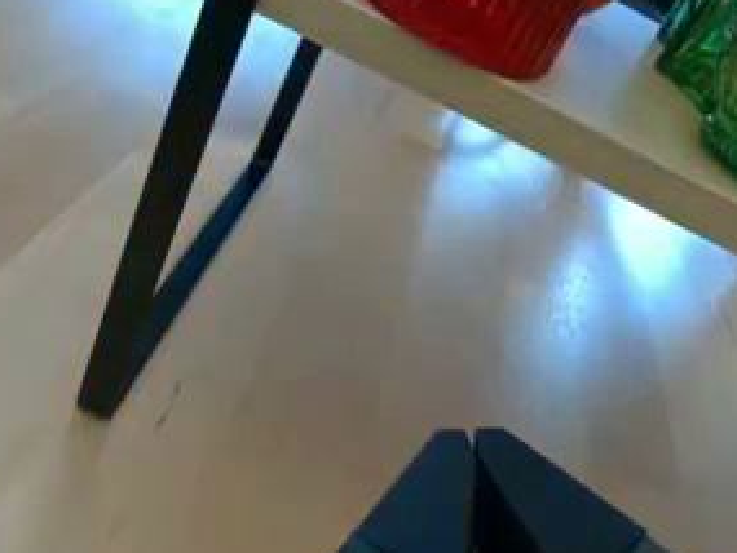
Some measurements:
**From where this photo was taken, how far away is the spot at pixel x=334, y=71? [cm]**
58.6 centimetres from the camera.

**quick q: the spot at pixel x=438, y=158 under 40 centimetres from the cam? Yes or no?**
No.

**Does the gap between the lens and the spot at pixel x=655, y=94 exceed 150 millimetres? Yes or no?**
Yes.

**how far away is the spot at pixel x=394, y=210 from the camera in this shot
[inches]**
It's 18.0 inches away.

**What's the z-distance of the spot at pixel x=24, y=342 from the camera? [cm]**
The depth is 27.0 centimetres.

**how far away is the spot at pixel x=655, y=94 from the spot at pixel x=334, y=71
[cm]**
I'd say 36.8 centimetres.

